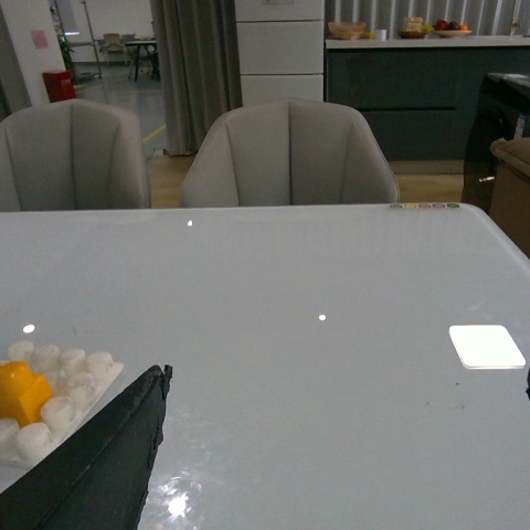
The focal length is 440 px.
The block at pixel (6, 387) lies ahead of the gripper tips, along the gripper axis, by 183 mm.
Laterally, the block at pixel (6, 387) lies away from the gripper tips by 243 mm to the left.
Seen from the hand camera, aiming at the block at pixel (6, 387) calls for a shift down.
